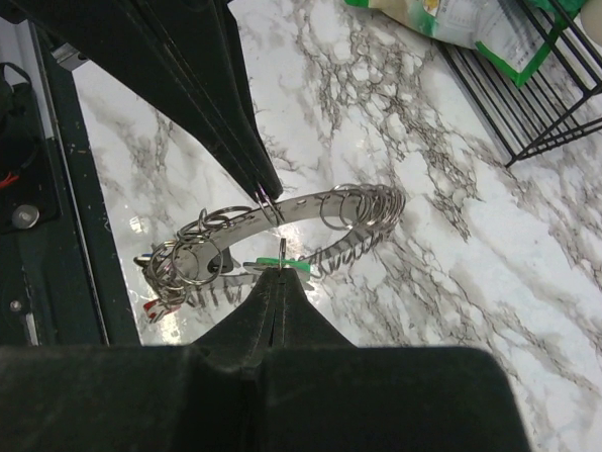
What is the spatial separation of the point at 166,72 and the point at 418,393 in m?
0.112

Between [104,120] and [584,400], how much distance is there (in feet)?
2.077

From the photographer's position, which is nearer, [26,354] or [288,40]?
[26,354]

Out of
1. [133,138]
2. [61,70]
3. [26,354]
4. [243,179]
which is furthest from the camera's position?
[61,70]

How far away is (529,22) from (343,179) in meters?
0.266

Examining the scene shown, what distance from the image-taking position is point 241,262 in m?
0.446

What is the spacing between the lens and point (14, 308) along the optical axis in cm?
42.0

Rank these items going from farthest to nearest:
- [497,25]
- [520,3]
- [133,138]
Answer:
[133,138]
[497,25]
[520,3]

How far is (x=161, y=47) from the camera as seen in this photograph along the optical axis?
111 mm

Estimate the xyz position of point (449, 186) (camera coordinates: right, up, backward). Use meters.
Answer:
(0.180, 0.048, -0.480)

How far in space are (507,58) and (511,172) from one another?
0.133 metres

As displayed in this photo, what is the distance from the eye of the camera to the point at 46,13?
3.61 inches

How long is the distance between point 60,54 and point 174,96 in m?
0.066

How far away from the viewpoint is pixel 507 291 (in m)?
0.441

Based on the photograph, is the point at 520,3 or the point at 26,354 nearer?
the point at 26,354

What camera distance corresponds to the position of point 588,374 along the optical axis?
415 millimetres

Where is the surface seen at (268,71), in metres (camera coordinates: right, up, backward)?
(-0.044, 0.207, -0.528)

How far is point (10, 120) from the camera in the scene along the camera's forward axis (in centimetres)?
43.0

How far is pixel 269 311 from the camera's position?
0.100m

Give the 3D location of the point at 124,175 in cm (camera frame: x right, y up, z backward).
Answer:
(-21.3, 6.1, -47.6)

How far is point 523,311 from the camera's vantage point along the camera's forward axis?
43.5cm

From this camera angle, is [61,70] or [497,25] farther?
[61,70]
